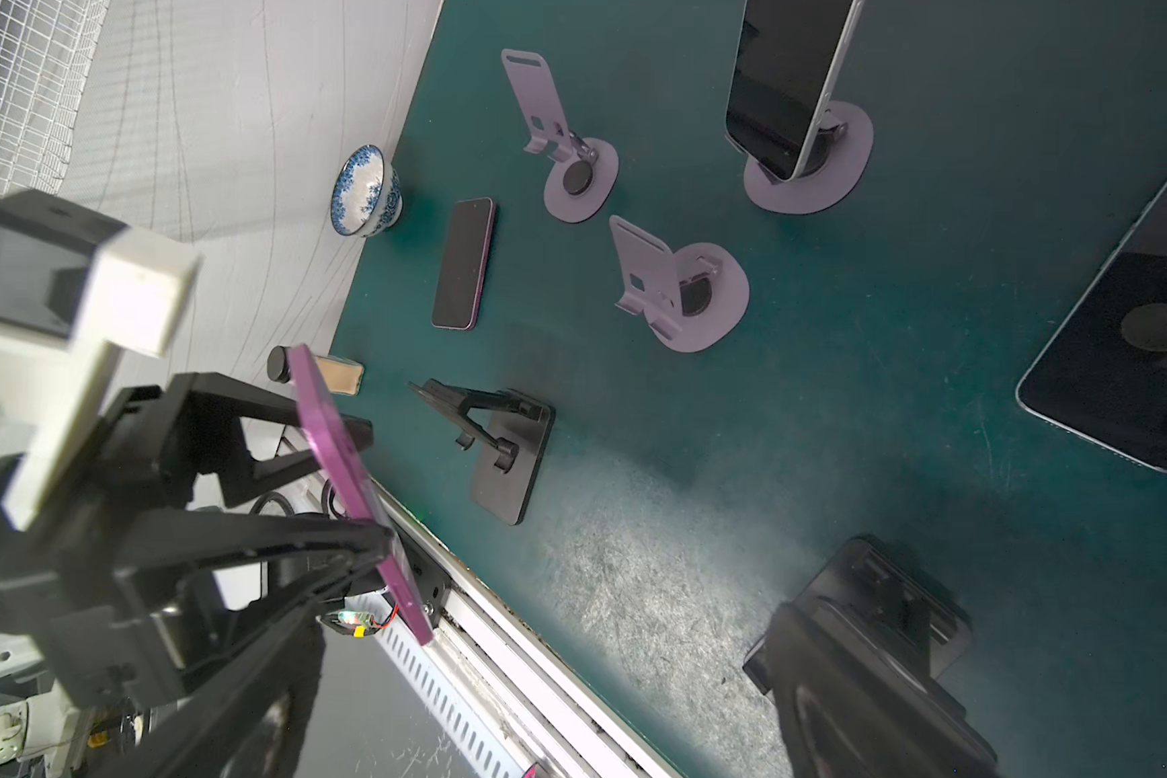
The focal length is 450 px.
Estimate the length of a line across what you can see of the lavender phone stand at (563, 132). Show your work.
Physical size ≈ 14.8 cm
Opposite edges: (533, 53), (594, 214)
Apparent size = √((594 - 533)² + (214 - 53)²) = 172 px
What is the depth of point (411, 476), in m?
0.544
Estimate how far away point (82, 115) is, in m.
0.472
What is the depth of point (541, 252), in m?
0.486
